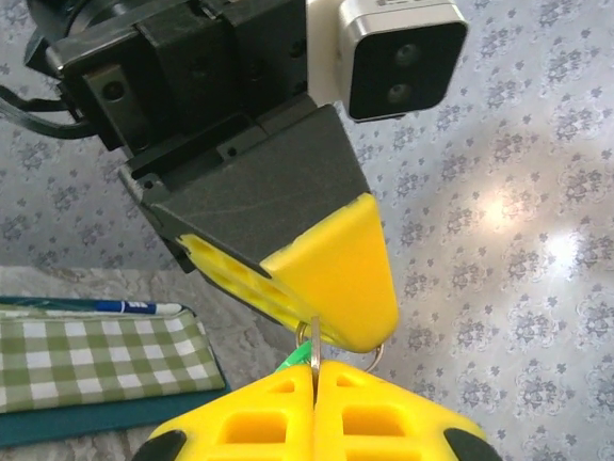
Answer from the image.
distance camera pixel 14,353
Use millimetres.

Around 495 millimetres

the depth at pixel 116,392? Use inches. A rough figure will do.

Around 20 inches

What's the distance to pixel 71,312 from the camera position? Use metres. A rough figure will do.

Around 0.59 metres

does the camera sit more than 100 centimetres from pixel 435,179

No

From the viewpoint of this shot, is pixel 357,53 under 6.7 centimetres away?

No

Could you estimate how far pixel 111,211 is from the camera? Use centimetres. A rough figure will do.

Around 74 centimetres

